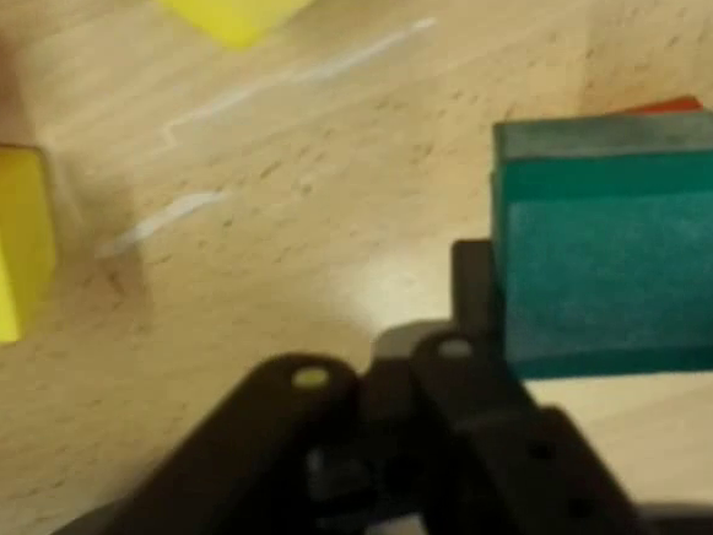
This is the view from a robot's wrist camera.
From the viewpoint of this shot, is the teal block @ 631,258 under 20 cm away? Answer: Yes
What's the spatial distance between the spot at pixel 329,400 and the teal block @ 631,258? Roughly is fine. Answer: Roughly 6 cm
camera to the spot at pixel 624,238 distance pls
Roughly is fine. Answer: Roughly 14 cm
